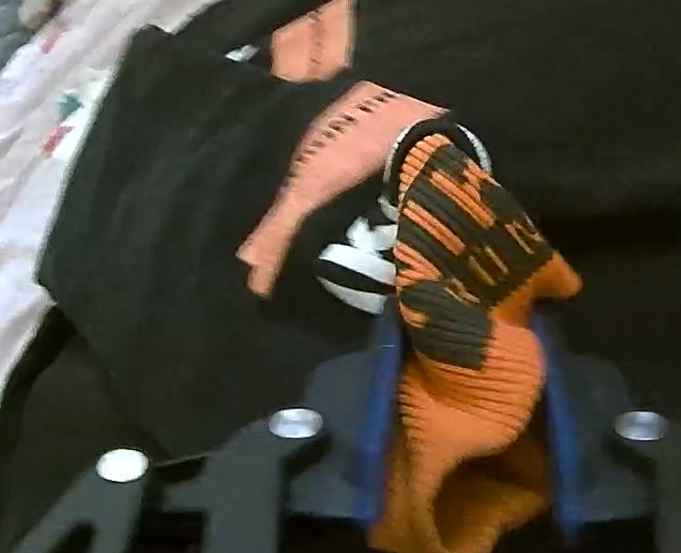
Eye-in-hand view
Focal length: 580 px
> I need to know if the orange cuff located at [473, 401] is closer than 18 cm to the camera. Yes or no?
Yes.
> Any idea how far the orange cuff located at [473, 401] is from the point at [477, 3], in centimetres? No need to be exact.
About 14 cm.
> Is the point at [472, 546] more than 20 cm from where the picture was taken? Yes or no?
No.
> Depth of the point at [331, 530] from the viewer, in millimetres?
About 73 mm.
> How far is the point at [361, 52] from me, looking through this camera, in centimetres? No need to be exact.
About 20 cm.
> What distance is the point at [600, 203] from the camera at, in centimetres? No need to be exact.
About 12 cm.
